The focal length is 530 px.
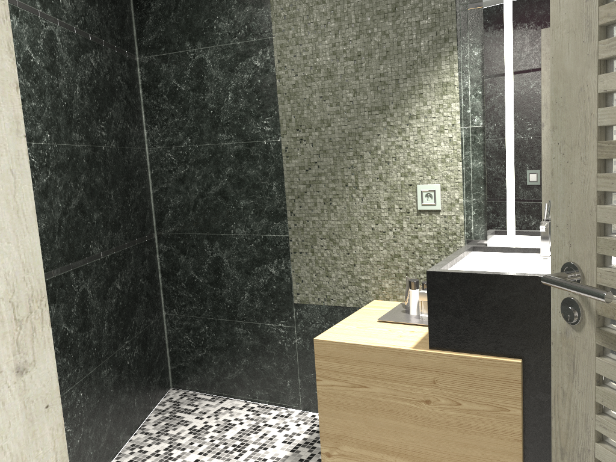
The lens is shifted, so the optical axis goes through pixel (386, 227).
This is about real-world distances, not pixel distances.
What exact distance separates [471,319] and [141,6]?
2799mm

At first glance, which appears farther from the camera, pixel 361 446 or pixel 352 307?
pixel 352 307

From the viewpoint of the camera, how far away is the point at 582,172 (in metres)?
1.12

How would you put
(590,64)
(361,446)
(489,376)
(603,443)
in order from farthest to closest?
(361,446) → (489,376) → (603,443) → (590,64)

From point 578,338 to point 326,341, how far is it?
1321 mm

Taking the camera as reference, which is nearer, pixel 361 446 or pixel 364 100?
pixel 361 446

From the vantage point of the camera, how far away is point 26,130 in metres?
2.15

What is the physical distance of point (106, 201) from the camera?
2815 millimetres

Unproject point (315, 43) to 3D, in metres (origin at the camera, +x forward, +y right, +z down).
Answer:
(2.81, -0.38, -0.98)

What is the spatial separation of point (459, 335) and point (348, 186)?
113 cm

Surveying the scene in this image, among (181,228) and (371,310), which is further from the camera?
(181,228)

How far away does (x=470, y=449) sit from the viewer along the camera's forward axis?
2.08 meters

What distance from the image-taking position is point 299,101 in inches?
114

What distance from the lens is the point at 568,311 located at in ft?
3.88

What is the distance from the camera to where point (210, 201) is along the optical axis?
3.25m

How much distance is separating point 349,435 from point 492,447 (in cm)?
63

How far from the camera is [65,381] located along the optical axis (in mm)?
2340

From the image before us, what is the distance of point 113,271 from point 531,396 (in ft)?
7.37

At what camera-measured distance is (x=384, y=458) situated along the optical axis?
225 centimetres

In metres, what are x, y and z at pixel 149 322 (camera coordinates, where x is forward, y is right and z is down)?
(3.30, -1.49, 0.60)

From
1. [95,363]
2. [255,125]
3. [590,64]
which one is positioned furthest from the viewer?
[255,125]

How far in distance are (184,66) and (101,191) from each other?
931mm

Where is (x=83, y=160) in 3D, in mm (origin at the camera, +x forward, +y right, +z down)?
(2601, -1499, -327)
